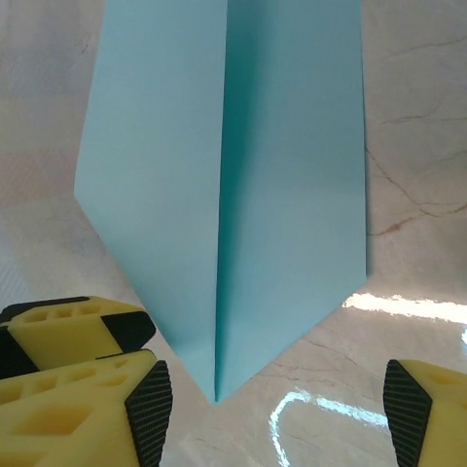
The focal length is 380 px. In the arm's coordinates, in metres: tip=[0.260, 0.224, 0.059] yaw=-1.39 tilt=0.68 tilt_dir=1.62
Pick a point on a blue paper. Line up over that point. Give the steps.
Blue paper: pixel (239, 263)
Where the gripper would land: (369, 295)
Offset right in the picture ≈ -0.060 m
Offset up in the picture ≈ -0.005 m, ignoring height (the point only appears above the landing spot because of the viewpoint)
Picture right, in the arm's axes = (cos(yaw), sin(yaw)) = (cos(-1.39), sin(-1.39)) = (0.180, -0.984)
Picture up, in the arm's axes = (-sin(yaw), cos(yaw)) = (0.984, 0.180)
Move = offset right × picture right + offset up × picture up = -0.060 × (0.180, -0.984) + (-0.005) × (0.984, 0.180) = (-0.016, 0.058) m
Goal = tip + move = (0.260, 0.224) + (-0.016, 0.058) = (0.244, 0.282) m
Distance to move = √((-0.016)² + 0.058²) = 0.060 m
Already lined up (within 0.02 m)? 0.060 ≥ 0.02, so no
